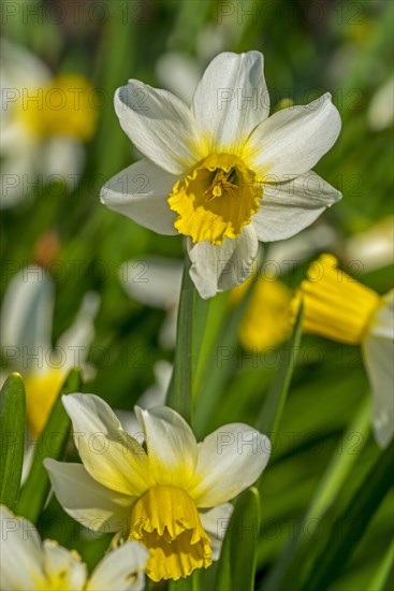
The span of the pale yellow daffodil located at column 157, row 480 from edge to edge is 2.3 inches.
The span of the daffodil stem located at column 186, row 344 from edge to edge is 0.3 inches.
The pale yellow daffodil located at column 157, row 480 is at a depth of 18.2 inches.
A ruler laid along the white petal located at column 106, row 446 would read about 1.5 inches.
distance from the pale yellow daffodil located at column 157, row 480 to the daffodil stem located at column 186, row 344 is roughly 1.7 inches
